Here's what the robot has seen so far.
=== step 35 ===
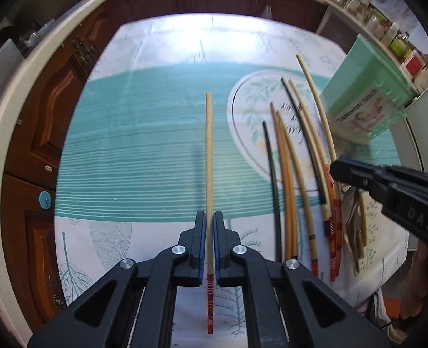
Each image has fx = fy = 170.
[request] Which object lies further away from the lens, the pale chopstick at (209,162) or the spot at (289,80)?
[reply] the spot at (289,80)
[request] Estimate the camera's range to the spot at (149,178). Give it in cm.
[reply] roughly 20.6 cm
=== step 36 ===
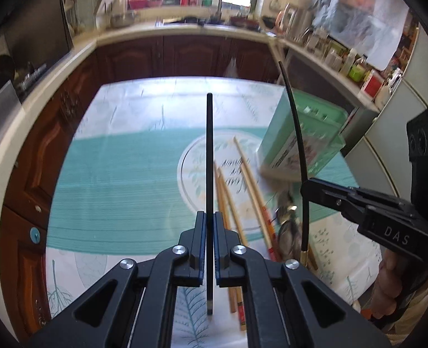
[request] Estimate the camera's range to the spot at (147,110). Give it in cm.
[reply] roughly 36.2 cm
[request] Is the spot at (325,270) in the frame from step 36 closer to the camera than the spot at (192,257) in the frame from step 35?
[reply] no
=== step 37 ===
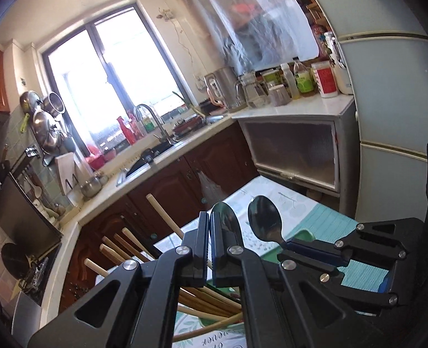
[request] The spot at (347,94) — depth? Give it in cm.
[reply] roughly 46.1 cm
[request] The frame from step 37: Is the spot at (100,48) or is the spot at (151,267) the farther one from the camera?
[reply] the spot at (100,48)
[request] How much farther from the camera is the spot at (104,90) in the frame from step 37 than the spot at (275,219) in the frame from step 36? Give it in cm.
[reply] 86.7 cm
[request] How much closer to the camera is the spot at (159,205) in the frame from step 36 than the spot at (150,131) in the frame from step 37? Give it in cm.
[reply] 102.8 cm
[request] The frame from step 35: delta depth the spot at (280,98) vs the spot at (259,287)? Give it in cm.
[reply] roughly 20.6 cm
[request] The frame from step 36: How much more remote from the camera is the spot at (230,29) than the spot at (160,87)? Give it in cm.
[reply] roughly 25.5 cm
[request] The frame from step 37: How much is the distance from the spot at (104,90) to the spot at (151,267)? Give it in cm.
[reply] roughly 160.1 cm
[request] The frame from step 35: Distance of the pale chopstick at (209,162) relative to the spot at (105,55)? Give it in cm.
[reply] roughly 41.3 cm
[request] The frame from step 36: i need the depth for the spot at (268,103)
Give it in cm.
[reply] roughly 45.5 cm
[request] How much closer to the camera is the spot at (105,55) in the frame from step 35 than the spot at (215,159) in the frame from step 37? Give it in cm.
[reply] 66.8 cm
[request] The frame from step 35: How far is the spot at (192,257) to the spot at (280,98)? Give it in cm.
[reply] roughly 28.5 cm
